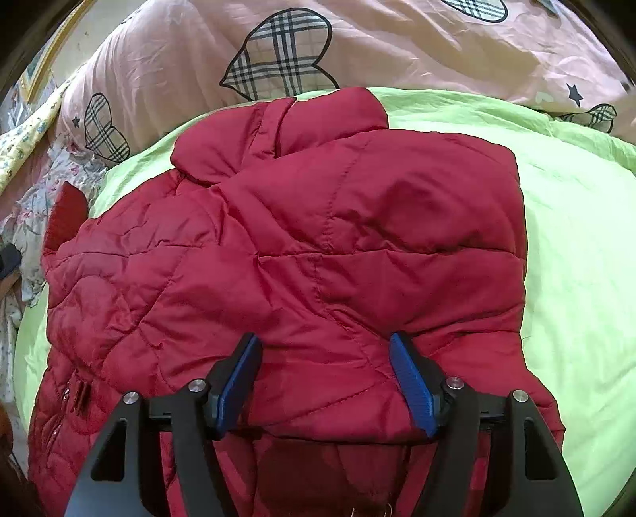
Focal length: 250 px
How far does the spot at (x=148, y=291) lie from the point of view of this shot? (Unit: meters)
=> 0.122 meters or so.
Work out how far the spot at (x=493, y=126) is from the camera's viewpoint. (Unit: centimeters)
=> 21.5 centimeters from the camera.
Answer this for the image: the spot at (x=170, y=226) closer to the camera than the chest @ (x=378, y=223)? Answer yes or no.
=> no
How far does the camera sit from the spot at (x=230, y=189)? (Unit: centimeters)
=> Close to 14.9 centimeters.
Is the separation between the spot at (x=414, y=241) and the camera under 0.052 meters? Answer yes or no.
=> no
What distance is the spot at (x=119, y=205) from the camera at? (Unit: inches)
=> About 7.6 inches from the camera.
